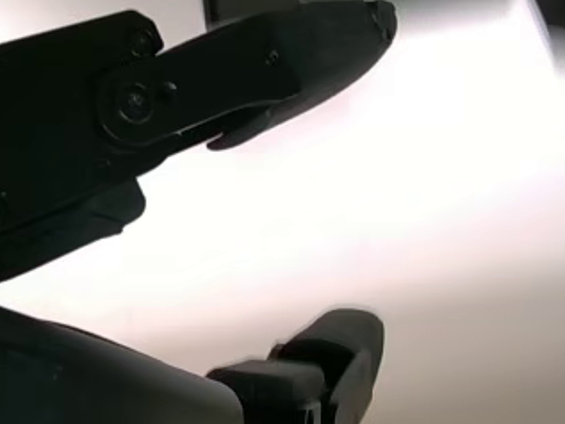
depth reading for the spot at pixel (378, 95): 0.284 m.
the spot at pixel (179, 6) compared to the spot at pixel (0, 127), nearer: The spot at pixel (0, 127).
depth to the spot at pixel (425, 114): 0.303 m.
